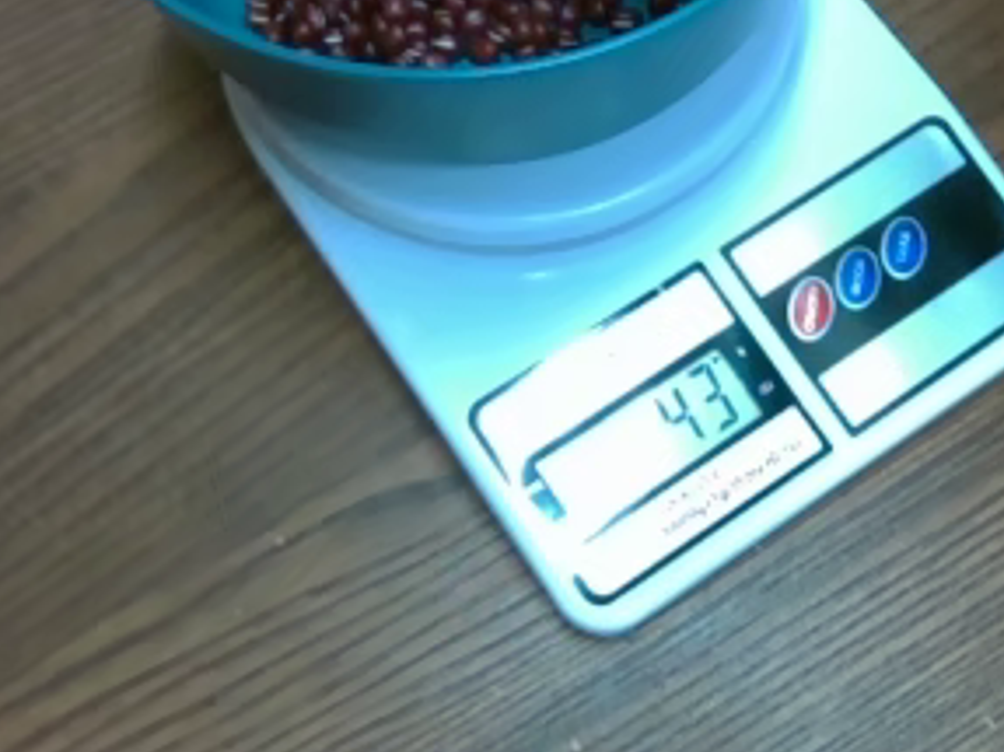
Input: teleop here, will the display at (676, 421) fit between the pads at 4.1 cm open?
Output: yes
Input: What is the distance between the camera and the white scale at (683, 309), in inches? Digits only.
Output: 10.7
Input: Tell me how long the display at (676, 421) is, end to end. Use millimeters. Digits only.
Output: 52
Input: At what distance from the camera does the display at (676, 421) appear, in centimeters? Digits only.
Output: 26.7
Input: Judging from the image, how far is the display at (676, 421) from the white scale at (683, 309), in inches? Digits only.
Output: 1.1
